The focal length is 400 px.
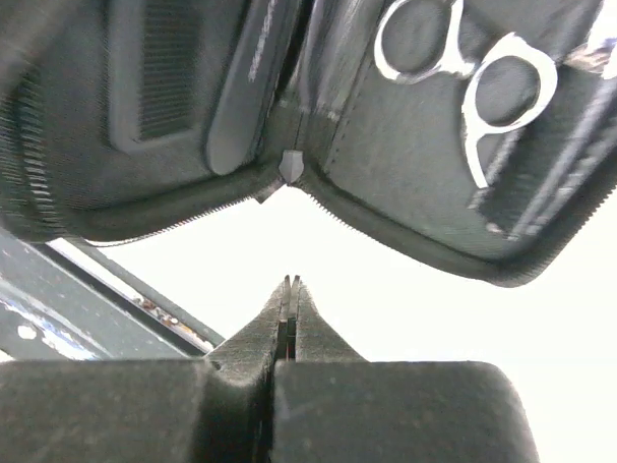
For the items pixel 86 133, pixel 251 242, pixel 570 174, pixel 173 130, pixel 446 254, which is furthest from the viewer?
pixel 251 242

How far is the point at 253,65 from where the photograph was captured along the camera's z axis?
0.131 metres

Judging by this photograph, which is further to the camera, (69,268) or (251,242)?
(69,268)

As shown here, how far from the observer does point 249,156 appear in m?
0.157

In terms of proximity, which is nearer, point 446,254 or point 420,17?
point 420,17

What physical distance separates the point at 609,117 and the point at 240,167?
0.416ft

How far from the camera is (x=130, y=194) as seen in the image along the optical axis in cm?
11.6

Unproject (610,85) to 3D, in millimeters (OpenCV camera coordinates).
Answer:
(94, -45, 123)

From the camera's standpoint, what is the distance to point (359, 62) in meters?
0.144

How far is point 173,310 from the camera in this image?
9.26 inches

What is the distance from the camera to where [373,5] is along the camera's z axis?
0.441 ft

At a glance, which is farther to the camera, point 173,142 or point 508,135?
point 508,135

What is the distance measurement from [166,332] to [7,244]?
0.395ft

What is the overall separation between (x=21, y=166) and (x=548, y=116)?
0.152 meters

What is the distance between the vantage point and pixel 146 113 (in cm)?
10.3

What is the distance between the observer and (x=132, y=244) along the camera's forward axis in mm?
222

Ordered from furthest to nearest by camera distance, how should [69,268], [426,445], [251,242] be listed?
[69,268] → [251,242] → [426,445]

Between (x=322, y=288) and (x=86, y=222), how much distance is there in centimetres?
11.4

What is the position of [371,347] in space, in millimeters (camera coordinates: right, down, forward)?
(32, 58, 200)

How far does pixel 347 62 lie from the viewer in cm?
14.5

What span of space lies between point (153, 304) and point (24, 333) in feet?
0.450

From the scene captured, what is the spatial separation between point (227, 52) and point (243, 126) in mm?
30

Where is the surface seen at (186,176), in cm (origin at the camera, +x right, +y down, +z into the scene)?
(-4.0, -1.8, 13.1)
